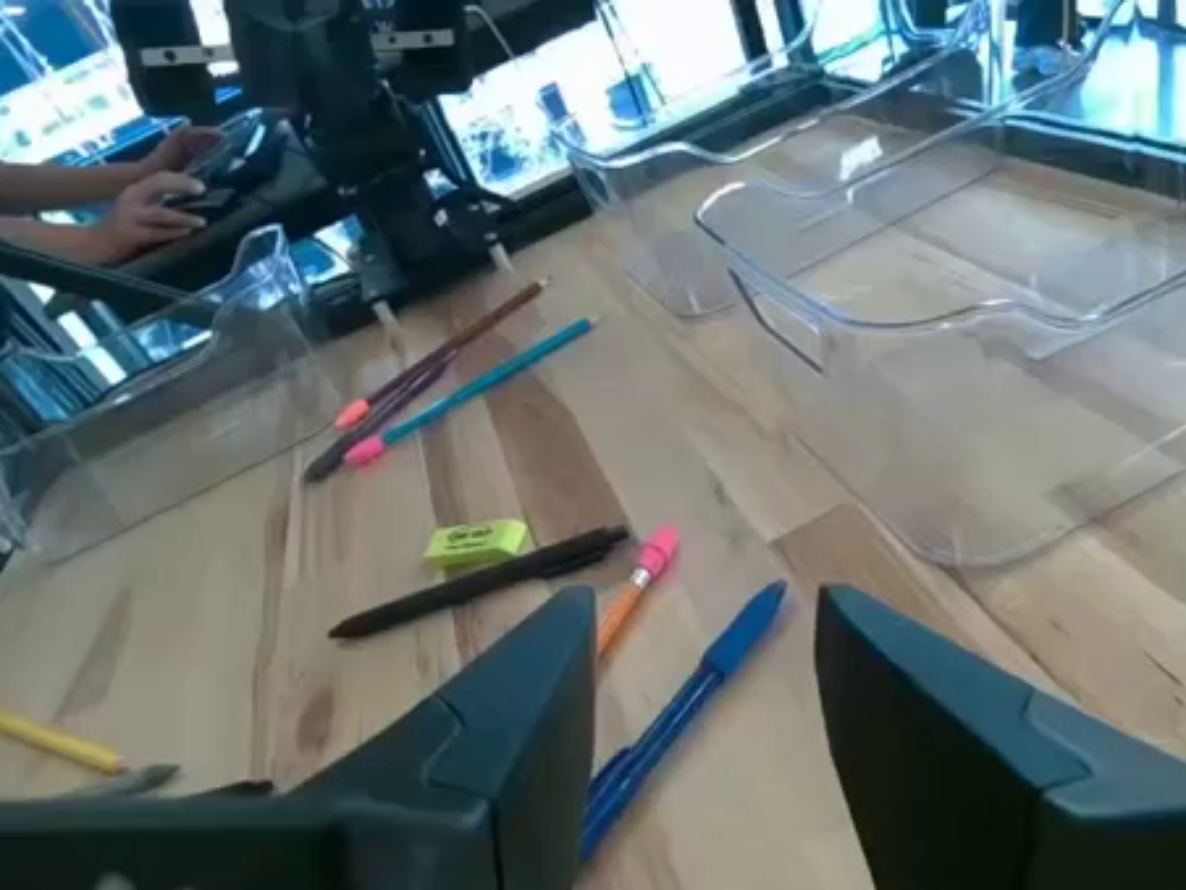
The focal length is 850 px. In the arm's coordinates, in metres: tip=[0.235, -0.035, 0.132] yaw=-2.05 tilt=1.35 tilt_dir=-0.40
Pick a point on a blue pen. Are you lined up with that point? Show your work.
Blue pen: at (628, 770)
Spot straight below the gripper: below the image
Error right in the image ≈ -0.065 m
Error up in the image ≈ 0.091 m
Image right, in the arm's axes = (cos(yaw), sin(yaw)) = (cos(-2.05), sin(-2.05)) = (-0.461, -0.887)
Image up, in the arm's axes = (-sin(yaw), cos(yaw)) = (0.887, -0.461)
Move = error right × image right + error up × image up = -0.065 × (-0.461, -0.887) + 0.091 × (0.887, -0.461) = (0.111, 0.016) m
New position = tip + move = (0.235, -0.035) + (0.111, 0.016) = (0.346, -0.019) m
Length of the move = √(0.111² + 0.016²) = 0.112 m
Lined up (within 0.02 m)? 0.112 ≥ 0.02, so no
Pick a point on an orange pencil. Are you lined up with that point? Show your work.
Orange pencil: at (662, 542)
Spot straight below the gripper: below the image
Error right in the image ≈ -0.049 m
Error up in the image ≈ 0.196 m
Image right, in the arm's axes = (cos(yaw), sin(yaw)) = (cos(-2.05), sin(-2.05)) = (-0.461, -0.887)
Image up, in the arm's axes = (-sin(yaw), cos(yaw)) = (0.887, -0.461)
Move = error right × image right + error up × image up = -0.049 × (-0.461, -0.887) + 0.196 × (0.887, -0.461) = (0.196, -0.047) m
New position = tip + move = (0.235, -0.035) + (0.196, -0.047) = (0.431, -0.082) m
Length of the move = √(0.196² + (-0.047)²) = 0.202 m
Lined up (within 0.02 m)? 0.202 ≥ 0.02, so no
